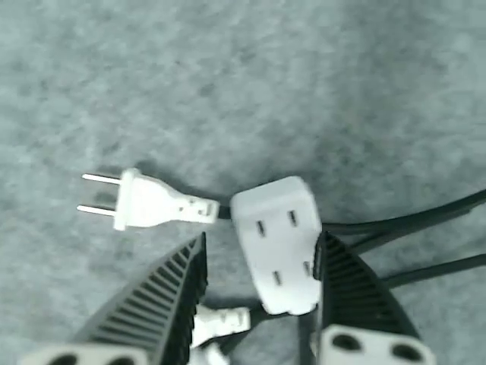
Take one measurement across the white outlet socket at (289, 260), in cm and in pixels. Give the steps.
True span ≈ 5.6 cm
Edges: (265, 184), (306, 312)
Span in pixels = √((306 − 265)² + (312 − 184)²) = 134 px
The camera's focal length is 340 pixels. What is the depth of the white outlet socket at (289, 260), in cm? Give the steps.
Depth = focal length × true span / span in pixels = 340 × 5.6 / 134 = 14.2 cm
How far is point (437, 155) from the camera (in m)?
0.154
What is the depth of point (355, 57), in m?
0.143
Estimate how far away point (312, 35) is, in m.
0.140
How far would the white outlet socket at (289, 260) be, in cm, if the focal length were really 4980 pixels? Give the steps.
Depth = focal length × true span / span in pixels = 4980 × 5.6 / 134 = 208.1 cm
